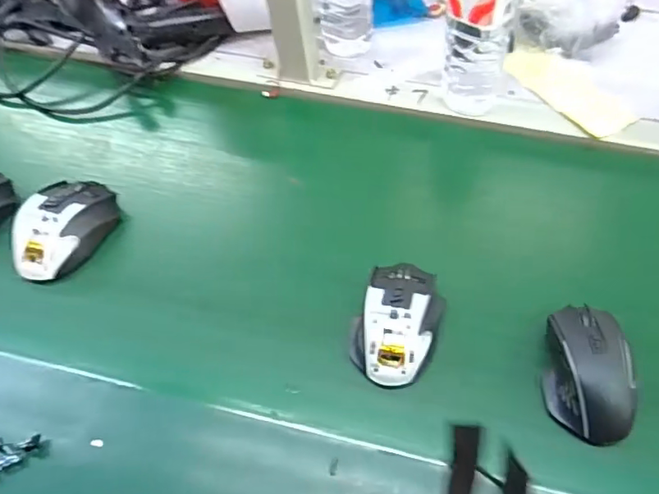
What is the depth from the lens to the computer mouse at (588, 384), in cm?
42.9
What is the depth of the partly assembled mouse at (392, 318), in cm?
45.2
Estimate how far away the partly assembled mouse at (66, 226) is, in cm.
50.8
